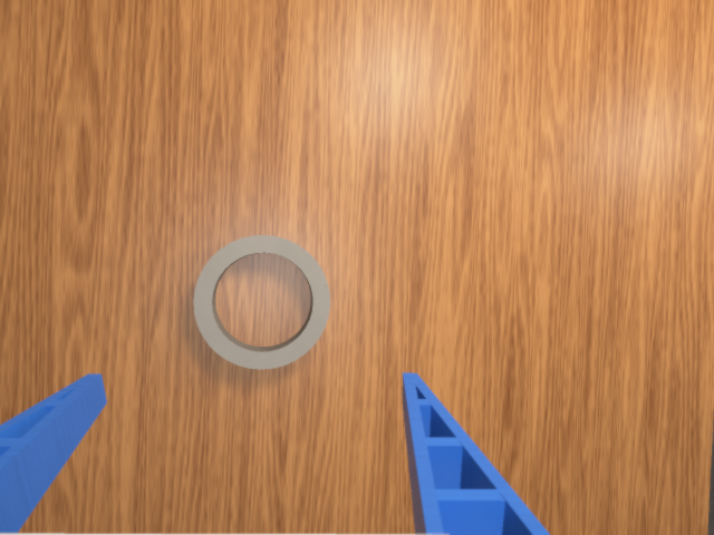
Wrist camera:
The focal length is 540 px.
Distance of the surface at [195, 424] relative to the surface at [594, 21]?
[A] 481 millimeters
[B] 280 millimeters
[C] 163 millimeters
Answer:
A
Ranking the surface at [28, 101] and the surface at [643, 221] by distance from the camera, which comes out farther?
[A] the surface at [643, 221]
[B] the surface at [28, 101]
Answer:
A
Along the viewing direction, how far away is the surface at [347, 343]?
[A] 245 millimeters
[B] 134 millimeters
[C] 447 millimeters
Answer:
C
